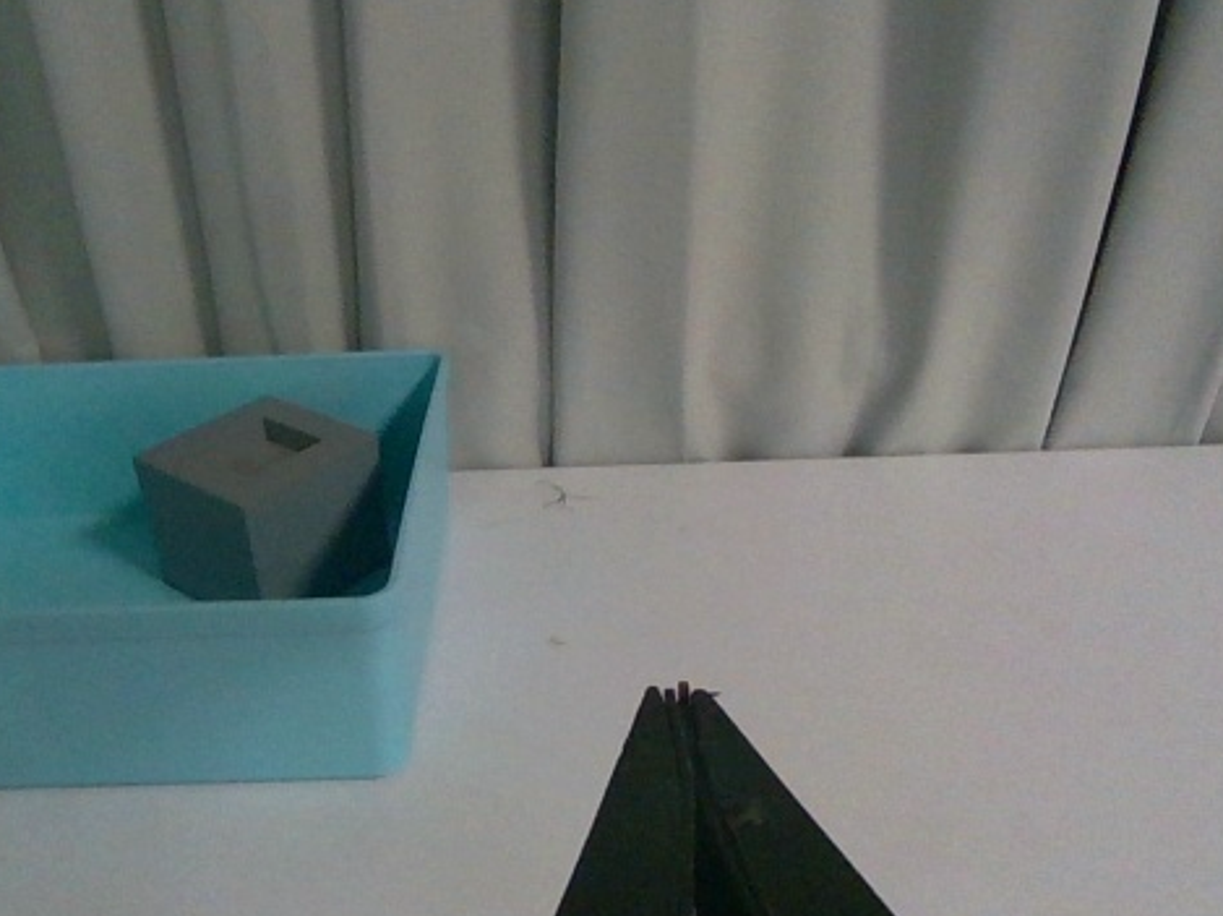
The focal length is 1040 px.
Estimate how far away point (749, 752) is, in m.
0.088
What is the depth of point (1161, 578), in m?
0.561
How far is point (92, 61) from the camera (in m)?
0.533
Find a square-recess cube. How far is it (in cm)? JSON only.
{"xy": [264, 504], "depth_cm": 49.4}
